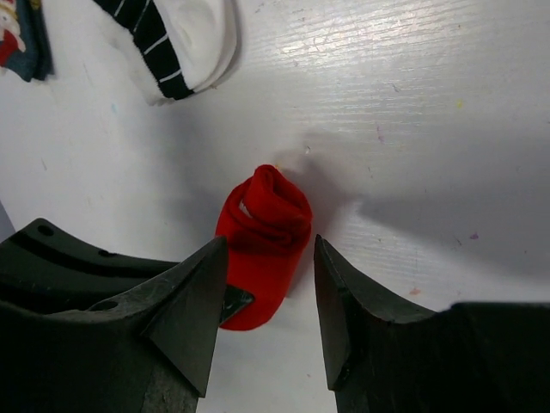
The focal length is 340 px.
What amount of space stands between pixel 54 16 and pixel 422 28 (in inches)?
10.13

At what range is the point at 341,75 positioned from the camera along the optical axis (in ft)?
0.464

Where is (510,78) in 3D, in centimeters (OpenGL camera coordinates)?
(7.5, 4.2, -11.0)

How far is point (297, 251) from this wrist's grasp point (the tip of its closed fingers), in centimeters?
2.1

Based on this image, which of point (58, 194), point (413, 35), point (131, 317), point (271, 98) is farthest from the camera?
point (58, 194)

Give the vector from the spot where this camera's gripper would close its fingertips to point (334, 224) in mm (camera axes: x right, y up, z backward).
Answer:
(32, 8, -24)

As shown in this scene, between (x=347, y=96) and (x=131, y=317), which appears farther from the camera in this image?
(x=347, y=96)

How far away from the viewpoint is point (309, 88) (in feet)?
0.498

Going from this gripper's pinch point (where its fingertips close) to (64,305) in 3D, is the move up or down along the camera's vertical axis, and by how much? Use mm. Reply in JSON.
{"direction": "down", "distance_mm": 27}

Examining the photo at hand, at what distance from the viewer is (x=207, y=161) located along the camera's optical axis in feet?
0.686

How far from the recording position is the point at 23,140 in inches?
14.40

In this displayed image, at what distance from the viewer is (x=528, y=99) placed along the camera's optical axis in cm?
11.0

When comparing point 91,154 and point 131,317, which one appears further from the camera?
point 91,154

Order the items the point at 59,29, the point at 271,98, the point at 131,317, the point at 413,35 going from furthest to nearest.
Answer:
the point at 59,29 → the point at 271,98 → the point at 413,35 → the point at 131,317

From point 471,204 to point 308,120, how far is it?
7.8cm

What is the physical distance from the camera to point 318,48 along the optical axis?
14.2cm

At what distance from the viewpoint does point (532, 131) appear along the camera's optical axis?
0.112 metres

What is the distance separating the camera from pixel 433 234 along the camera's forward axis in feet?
0.478

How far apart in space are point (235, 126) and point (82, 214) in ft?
0.837

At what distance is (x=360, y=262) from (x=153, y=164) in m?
0.161

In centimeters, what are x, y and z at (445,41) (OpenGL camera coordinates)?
(5.7, 5.7, -11.6)

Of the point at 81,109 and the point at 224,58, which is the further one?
the point at 81,109

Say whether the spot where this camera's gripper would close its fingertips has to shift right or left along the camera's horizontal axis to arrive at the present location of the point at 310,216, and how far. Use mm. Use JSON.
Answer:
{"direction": "right", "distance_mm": 19}

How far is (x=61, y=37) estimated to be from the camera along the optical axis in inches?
9.70

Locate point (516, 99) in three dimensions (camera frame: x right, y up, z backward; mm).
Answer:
(78, 35, -111)

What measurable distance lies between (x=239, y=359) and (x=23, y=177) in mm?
350

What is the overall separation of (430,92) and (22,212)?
21.38 inches
